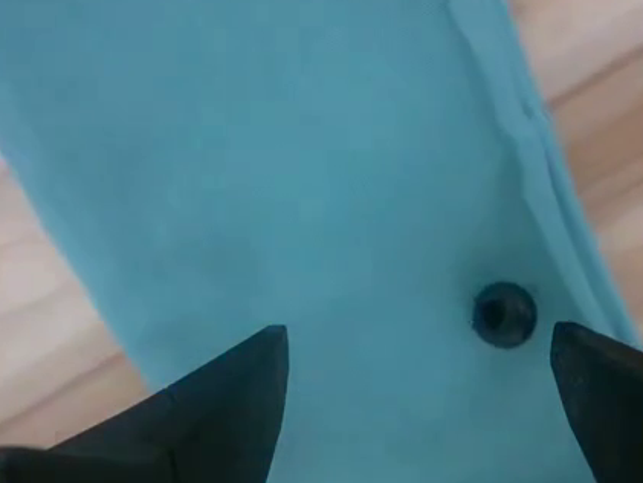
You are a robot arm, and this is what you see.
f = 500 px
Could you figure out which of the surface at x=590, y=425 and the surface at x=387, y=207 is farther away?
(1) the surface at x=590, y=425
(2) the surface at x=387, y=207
2
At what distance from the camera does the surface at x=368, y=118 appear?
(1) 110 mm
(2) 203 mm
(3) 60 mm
1
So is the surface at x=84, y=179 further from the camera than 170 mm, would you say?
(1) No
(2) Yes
1
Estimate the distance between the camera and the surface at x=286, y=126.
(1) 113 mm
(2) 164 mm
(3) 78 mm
1
